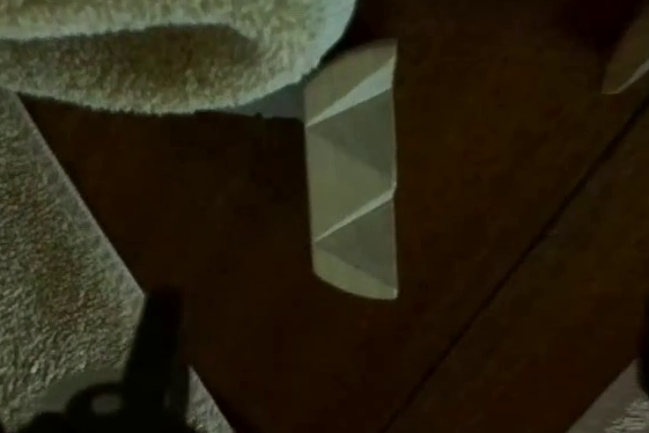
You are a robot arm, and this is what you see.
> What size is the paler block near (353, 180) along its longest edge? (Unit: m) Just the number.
0.067
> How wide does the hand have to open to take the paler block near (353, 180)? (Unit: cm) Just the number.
2.3
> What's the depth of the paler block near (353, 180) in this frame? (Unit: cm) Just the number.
21.9
